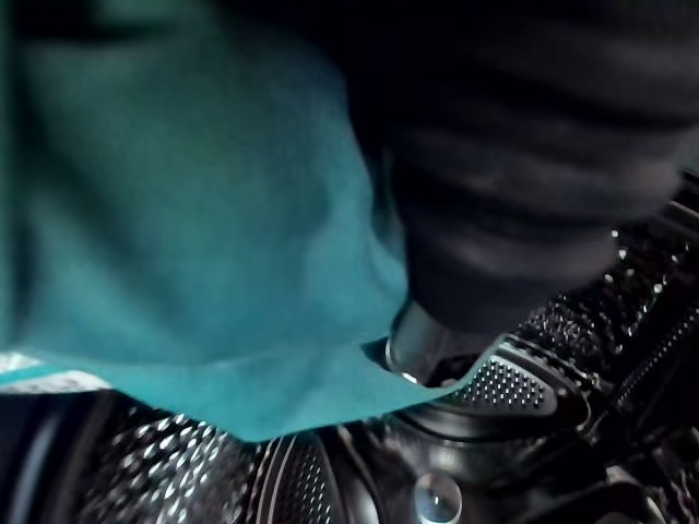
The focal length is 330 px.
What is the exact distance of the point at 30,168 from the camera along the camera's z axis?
61 mm

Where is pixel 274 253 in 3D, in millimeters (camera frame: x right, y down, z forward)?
(-20, -5, 80)

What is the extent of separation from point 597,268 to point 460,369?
5.1 cm

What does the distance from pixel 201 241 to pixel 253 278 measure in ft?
0.048

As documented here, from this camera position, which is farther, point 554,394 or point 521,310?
point 554,394

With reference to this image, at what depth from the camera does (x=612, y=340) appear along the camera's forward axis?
0.470 m

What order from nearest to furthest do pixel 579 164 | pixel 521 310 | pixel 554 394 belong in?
pixel 579 164
pixel 521 310
pixel 554 394

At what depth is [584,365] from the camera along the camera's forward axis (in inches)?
20.69

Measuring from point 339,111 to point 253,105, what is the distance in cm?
1.7

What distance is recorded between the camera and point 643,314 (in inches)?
16.57

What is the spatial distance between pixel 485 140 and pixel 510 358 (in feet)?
1.906

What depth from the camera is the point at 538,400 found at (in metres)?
0.542

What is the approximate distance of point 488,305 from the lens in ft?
0.247

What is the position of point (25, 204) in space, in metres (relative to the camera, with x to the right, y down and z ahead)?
(-0.064, -0.013, 0.062)

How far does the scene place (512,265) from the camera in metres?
0.066

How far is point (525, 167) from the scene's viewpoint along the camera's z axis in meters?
0.099

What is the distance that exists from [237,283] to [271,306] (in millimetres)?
10

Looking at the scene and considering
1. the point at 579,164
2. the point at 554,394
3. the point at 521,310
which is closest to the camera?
the point at 579,164

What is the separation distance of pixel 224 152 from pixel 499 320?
0.074 meters

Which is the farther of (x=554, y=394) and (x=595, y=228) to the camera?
(x=554, y=394)

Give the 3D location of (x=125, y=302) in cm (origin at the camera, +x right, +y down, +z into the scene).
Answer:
(-5.4, 0.7, 7.6)

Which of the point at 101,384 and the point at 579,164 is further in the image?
the point at 101,384

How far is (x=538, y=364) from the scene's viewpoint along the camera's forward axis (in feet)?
1.877
